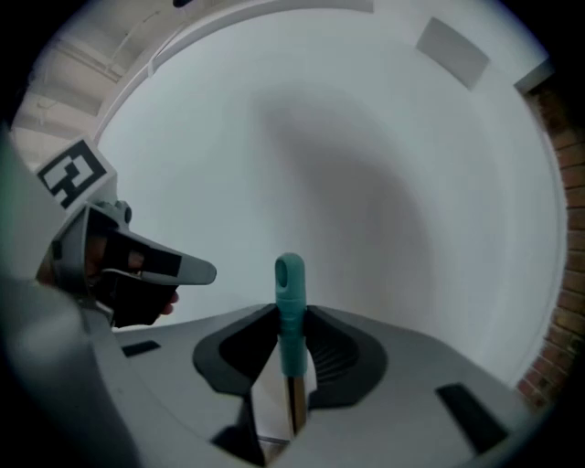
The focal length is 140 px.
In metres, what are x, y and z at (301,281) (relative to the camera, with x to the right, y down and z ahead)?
(0.006, 0.036, 0.100)

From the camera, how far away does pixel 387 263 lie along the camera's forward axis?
0.186 meters

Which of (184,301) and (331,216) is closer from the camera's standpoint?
(331,216)

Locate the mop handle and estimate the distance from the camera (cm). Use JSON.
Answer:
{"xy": [291, 348], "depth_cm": 9.6}

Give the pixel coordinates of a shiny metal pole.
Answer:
(297,403)

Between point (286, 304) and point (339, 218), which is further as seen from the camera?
point (339, 218)

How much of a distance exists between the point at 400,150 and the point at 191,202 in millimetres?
388

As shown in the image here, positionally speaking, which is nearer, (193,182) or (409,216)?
(409,216)

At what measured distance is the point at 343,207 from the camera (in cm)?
19.2

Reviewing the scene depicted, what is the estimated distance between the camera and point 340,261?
19.6 centimetres

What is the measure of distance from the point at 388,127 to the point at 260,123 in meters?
0.224

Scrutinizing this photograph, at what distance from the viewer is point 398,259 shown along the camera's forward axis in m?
0.183

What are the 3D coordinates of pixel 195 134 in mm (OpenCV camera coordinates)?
(-215, -218, 225)

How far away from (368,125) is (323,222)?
0.607 ft

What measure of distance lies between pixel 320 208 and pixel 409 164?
170mm

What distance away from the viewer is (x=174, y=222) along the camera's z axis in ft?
0.787

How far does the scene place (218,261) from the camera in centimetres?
22.6

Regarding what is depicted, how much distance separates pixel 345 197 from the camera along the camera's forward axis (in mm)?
191

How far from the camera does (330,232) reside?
0.645ft
